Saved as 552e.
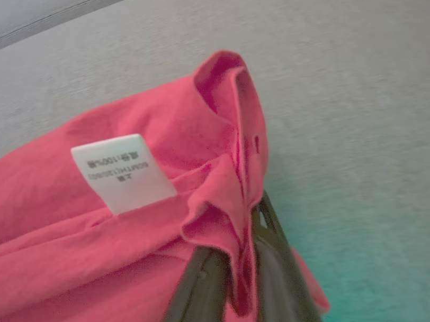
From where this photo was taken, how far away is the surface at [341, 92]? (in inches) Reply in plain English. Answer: Measured from the camera, the surface at [341, 92] is 6.3 in away.
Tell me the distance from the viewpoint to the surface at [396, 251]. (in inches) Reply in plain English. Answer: From the lens, the surface at [396, 251] is about 4.4 in away.
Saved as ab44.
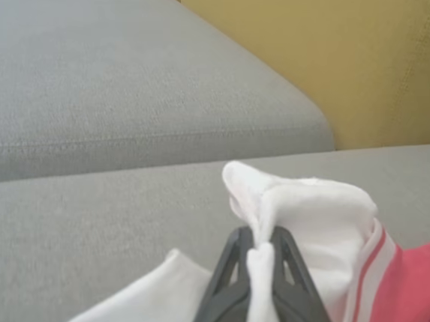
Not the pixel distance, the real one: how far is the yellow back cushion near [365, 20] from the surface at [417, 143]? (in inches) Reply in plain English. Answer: The yellow back cushion near [365, 20] and the surface at [417, 143] sit about 8.8 in from each other.
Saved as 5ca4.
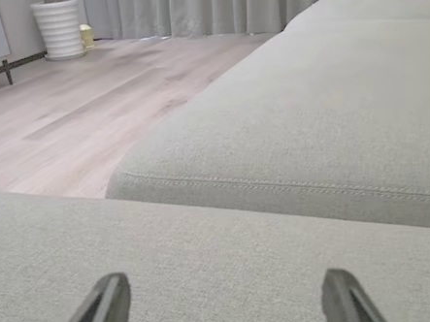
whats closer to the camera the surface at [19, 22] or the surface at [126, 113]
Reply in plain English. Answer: Of the surface at [19, 22] and the surface at [126, 113], the lower depth value goes to the surface at [126, 113].
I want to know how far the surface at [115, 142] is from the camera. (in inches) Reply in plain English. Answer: The surface at [115, 142] has a depth from the camera of 71.9 in.
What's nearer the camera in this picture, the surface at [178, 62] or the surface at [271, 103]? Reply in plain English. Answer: Of the surface at [271, 103] and the surface at [178, 62], the one nearer the lens is the surface at [271, 103].
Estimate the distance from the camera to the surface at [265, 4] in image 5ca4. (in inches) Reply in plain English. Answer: The range from the camera to the surface at [265, 4] in image 5ca4 is 149.6 in.
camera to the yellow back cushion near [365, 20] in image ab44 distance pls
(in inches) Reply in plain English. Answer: The range from the camera to the yellow back cushion near [365, 20] in image ab44 is 23.4 in.
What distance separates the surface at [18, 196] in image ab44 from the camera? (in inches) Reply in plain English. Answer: The surface at [18, 196] in image ab44 has a depth from the camera of 11.7 in.
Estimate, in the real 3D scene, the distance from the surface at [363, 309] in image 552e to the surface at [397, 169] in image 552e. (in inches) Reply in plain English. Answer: The straight-line distance between the surface at [363, 309] in image 552e and the surface at [397, 169] in image 552e is 2.9 in.
